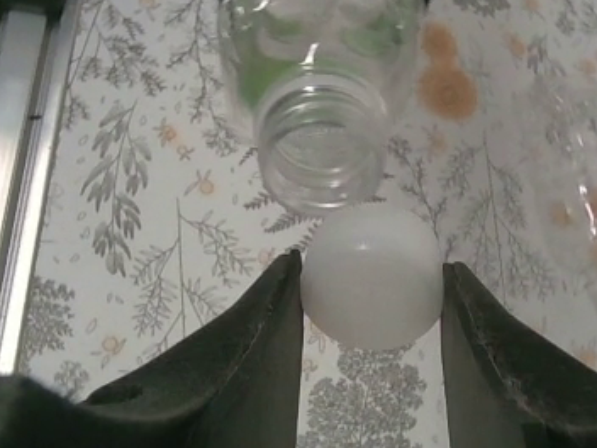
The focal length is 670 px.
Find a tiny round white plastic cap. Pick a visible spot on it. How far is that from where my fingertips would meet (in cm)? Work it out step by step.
Where the fingertips would meet: pixel (375, 276), depth ≈ 14.9 cm
Tiny round white plastic cap: pixel (372, 275), depth ≈ 14.0 cm
Forward = object depth − fingertip depth = 14.0 − 14.9 = -0.9 cm
Right of the fingertips ≈ -0.1 cm
Down from the fingertips ≈ -0.1 cm
Distance = √(forward² + right² + down²) = √((-0.9)² + (-0.1)² + (-0.1)²) = 0.9 cm
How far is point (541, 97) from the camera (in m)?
0.515
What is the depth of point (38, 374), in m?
0.352
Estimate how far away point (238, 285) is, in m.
0.399
